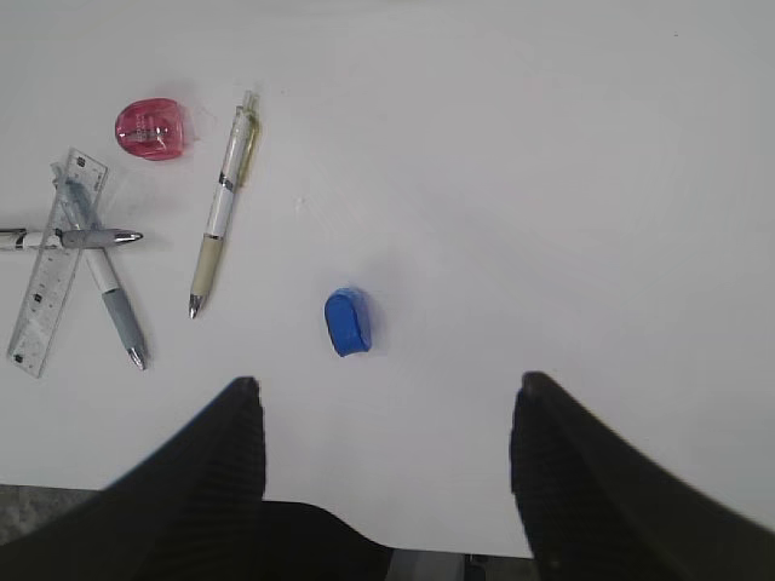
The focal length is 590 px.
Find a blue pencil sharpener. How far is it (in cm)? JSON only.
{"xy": [348, 322], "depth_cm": 33.9}
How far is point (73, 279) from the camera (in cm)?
39.8
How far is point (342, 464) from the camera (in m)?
0.376
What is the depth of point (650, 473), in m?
0.082
